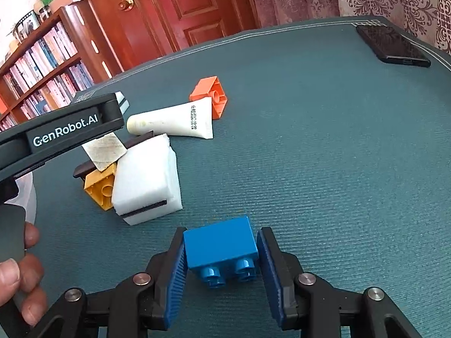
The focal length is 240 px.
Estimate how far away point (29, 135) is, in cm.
7.8
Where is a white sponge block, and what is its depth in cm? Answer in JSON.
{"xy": [145, 175], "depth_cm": 15.9}
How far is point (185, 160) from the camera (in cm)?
19.9
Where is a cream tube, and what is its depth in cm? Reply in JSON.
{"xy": [186, 119], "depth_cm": 20.8}
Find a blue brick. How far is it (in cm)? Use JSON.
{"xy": [220, 250], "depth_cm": 9.8}
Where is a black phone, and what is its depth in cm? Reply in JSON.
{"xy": [385, 42], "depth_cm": 23.4}
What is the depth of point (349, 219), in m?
0.12
